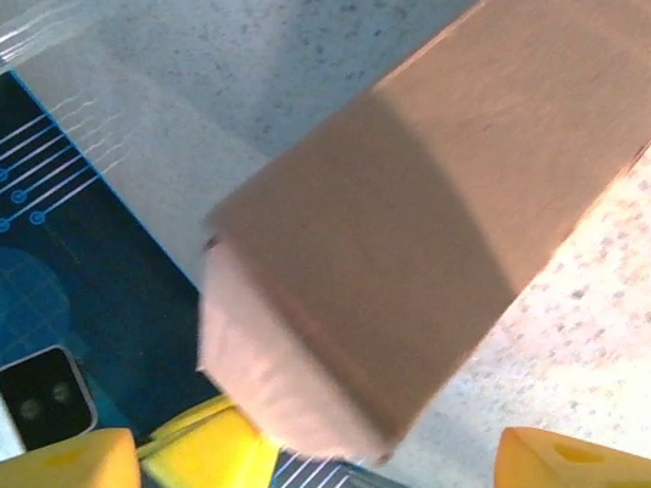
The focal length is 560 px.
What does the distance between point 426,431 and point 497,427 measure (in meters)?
0.107

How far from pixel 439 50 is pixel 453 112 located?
0.038ft

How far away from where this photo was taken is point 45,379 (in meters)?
0.243

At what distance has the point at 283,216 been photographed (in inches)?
3.34

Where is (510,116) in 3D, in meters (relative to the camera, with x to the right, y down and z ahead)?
(0.032, -0.022, 0.100)

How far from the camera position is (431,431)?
395mm

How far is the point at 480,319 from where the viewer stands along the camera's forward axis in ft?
0.293

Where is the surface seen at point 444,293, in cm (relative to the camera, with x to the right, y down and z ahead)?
(1.9, 0.8, 8.9)

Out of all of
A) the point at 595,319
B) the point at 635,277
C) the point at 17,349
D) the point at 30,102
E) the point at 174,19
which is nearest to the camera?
the point at 635,277

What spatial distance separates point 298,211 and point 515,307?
161 millimetres

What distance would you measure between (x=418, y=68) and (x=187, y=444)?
0.503 ft

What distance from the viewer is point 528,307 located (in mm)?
217

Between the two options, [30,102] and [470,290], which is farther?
[30,102]

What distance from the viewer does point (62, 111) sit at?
0.626m

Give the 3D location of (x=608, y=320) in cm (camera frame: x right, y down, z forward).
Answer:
(9.4, 2.6, 18.8)

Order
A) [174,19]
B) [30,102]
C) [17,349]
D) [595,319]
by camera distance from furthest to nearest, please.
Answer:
[30,102], [17,349], [174,19], [595,319]

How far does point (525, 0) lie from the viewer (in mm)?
107

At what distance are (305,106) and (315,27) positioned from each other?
0.145 ft

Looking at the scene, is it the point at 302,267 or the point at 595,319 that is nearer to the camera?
the point at 302,267

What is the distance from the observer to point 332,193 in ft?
0.288

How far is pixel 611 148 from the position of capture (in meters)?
0.104

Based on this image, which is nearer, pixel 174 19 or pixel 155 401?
pixel 174 19

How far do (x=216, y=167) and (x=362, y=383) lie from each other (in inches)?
12.14
